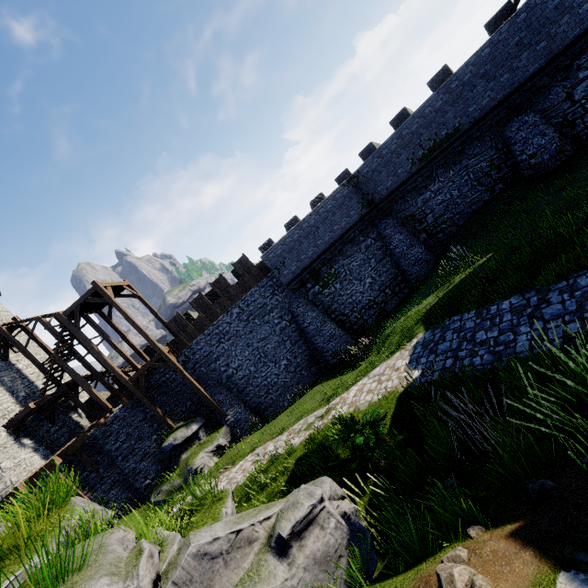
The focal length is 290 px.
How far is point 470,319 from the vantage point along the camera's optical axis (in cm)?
904

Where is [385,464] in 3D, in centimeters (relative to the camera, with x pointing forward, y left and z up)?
(667, -207, -387)

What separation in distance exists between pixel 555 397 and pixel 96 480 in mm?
24028

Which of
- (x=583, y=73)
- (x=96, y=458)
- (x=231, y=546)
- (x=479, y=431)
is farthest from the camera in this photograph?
(x=96, y=458)

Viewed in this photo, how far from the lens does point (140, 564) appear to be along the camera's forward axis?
330 cm

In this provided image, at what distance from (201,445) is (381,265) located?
55.7 feet

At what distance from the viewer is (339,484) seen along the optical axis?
737 cm

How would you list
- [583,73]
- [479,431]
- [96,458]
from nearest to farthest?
[479,431] < [583,73] < [96,458]

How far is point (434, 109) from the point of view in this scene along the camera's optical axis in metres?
16.0

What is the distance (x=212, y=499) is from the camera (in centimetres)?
641

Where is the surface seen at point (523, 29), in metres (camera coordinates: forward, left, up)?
(13.04, -10.17, 11.71)

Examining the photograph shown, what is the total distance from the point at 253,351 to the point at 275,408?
4.44 m

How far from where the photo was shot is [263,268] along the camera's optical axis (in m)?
20.4

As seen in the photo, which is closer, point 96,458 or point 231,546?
point 231,546

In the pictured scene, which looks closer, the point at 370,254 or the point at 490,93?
the point at 490,93

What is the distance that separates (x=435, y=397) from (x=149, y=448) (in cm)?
1921

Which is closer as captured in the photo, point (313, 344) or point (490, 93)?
point (490, 93)

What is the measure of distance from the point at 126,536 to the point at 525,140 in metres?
20.5

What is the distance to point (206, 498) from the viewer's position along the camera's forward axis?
650cm

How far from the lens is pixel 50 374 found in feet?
63.4

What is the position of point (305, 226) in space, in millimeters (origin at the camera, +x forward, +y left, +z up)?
(19984, -781, 4590)

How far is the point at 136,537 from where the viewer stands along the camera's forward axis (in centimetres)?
436

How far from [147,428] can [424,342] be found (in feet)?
60.3
